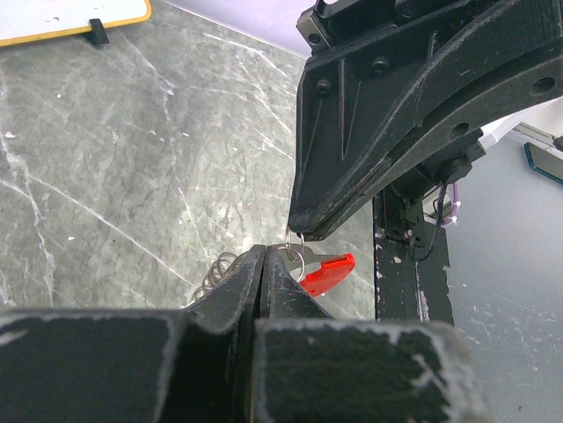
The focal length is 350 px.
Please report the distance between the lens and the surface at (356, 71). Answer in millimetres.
The surface at (356, 71) sits about 155 mm away.
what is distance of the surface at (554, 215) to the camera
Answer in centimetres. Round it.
About 65 cm from the camera.
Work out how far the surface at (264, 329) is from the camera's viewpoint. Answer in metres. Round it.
0.03 m or so.
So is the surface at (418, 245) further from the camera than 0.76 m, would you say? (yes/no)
No
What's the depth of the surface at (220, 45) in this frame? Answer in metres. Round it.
The surface at (220, 45) sits about 0.56 m away.
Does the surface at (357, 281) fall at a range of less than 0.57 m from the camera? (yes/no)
Yes
